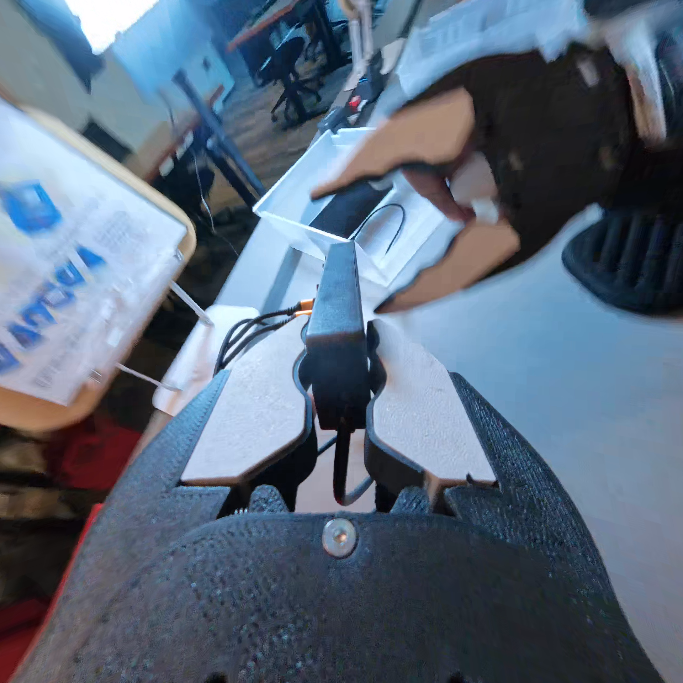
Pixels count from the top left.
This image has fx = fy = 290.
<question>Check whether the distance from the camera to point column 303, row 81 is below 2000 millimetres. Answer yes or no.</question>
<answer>No.</answer>
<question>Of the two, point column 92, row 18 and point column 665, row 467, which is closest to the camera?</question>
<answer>point column 665, row 467</answer>
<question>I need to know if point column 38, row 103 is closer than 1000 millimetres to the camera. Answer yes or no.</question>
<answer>No.</answer>
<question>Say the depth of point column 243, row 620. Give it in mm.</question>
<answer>41</answer>
